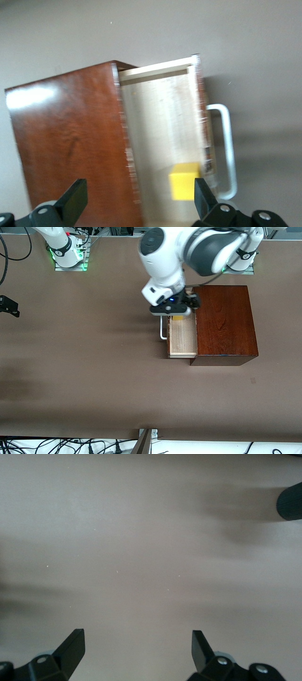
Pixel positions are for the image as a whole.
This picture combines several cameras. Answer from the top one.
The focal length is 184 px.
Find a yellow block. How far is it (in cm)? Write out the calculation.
Location: (185, 181)
Edge pixels: (183, 163), (185, 200)
Apparent span = √((185 − 183)² + (200 − 163)²) = 37 px
Actual span ≈ 6.1 cm
Depth = focal length × actual span / apparent span = 184 × 6.1 / 37 = 30.3 cm
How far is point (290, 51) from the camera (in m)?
0.380
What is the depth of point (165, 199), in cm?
35.0
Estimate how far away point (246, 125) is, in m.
0.426
